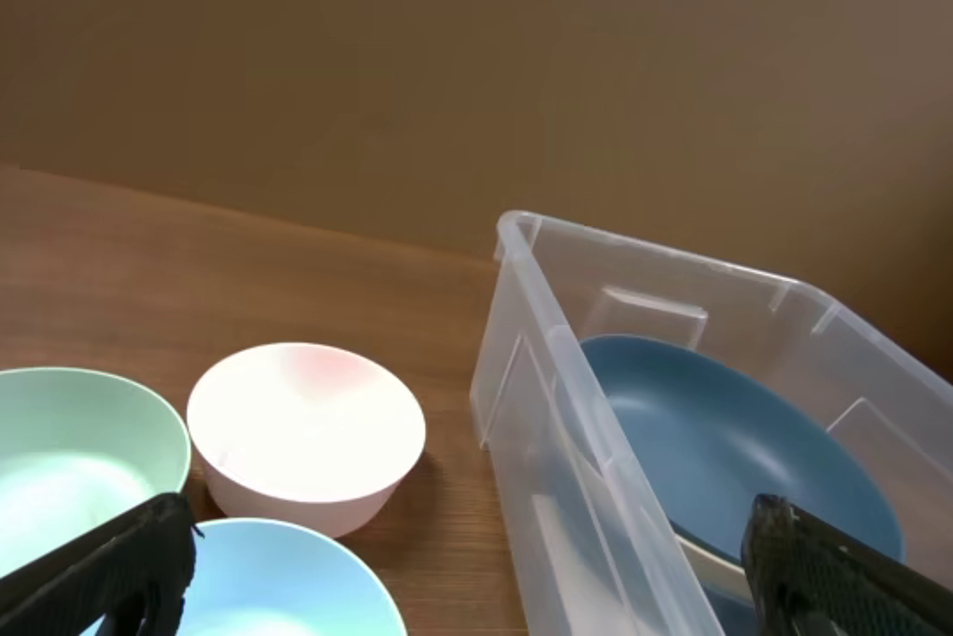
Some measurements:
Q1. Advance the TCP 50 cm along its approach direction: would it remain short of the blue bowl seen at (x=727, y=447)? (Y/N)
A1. N

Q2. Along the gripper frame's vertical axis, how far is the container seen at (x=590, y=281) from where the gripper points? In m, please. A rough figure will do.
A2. 0.09 down

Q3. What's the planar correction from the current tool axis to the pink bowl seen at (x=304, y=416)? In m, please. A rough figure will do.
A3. 0.10 to the left; 0.13 down

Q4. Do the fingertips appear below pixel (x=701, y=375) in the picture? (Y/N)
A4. Y

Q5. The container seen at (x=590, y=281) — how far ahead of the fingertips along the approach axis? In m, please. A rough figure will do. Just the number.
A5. 0.31

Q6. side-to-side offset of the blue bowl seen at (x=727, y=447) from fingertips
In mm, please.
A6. 180 to the right

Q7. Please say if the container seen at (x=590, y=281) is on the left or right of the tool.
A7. right

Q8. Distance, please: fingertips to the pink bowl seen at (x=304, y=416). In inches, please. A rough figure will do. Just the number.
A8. 11

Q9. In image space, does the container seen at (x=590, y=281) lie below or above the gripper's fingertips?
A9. above

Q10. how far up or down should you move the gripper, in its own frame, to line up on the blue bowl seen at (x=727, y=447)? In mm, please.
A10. 186 down

